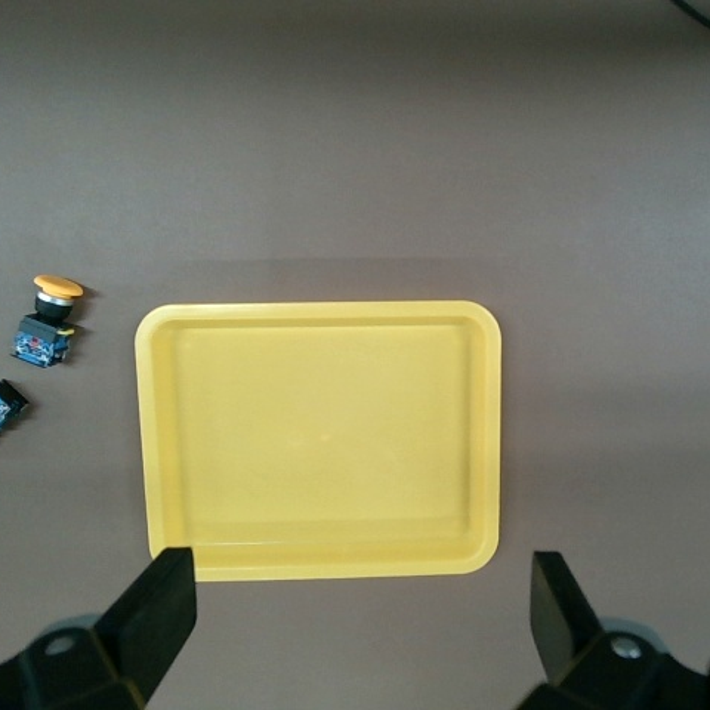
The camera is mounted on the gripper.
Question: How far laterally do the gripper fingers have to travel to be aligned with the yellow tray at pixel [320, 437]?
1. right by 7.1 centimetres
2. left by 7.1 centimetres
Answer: 2. left by 7.1 centimetres

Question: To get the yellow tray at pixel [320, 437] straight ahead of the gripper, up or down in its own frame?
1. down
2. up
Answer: 1. down

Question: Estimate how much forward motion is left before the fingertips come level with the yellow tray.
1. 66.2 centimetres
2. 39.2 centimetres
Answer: 2. 39.2 centimetres

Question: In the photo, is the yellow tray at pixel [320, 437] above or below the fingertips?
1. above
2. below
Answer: 1. above

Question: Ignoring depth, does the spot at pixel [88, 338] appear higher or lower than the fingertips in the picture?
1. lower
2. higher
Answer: 2. higher

